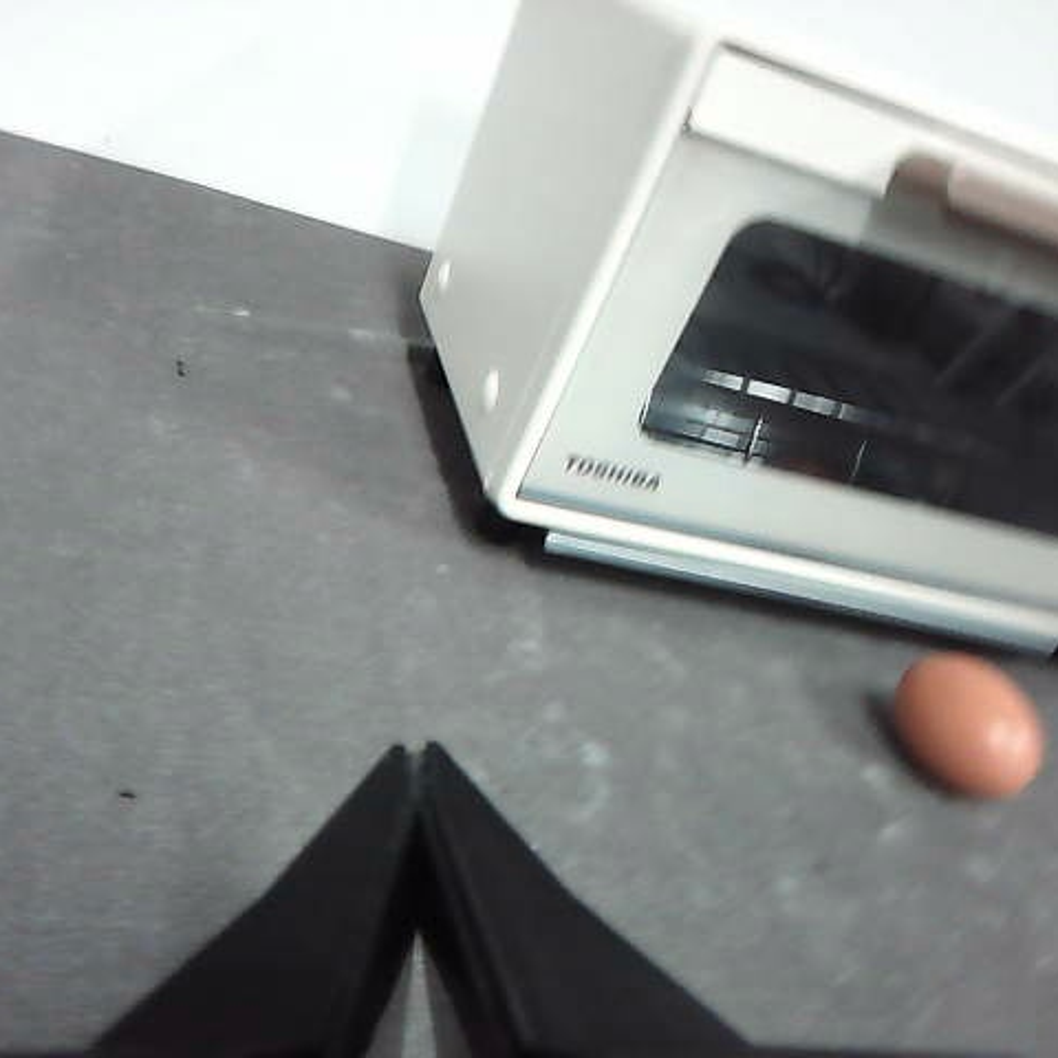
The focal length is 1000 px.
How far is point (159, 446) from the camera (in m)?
0.400
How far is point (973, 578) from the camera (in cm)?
44.9
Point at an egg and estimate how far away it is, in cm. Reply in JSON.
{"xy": [968, 724], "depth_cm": 37.7}
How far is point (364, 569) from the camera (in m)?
0.377
